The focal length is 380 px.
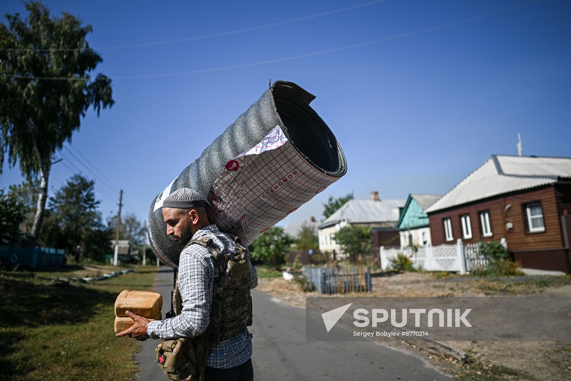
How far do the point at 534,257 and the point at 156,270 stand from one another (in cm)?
3809

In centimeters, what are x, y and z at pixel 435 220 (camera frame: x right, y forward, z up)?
(992, 2503, -197)

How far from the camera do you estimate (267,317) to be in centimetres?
1031

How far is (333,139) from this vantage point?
2.86 meters

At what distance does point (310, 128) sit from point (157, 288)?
17438 millimetres

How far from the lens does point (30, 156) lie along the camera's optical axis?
22531 millimetres

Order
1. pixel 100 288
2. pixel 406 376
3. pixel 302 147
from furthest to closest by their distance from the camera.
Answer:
1. pixel 100 288
2. pixel 406 376
3. pixel 302 147

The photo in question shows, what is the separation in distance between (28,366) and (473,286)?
12648 millimetres

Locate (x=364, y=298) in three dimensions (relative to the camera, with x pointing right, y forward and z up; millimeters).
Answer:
(2666, 12844, -3656)

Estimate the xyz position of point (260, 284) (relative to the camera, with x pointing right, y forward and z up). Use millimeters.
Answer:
(-1399, 21453, -5297)

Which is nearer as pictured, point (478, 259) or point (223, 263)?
point (223, 263)

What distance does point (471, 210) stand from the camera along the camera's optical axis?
70.4 feet

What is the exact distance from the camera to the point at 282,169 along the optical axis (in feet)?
7.57

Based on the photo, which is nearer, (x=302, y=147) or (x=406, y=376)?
(x=302, y=147)

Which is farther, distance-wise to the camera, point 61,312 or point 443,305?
point 443,305

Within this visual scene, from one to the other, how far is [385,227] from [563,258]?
84.9 feet

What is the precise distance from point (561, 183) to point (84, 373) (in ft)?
59.5

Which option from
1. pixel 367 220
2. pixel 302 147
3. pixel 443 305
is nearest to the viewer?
pixel 302 147

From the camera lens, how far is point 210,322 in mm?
2252

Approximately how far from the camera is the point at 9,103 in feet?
61.6

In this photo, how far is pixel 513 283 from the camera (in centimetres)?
1292

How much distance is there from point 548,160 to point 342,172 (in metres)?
24.8

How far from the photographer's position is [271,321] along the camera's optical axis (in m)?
9.68
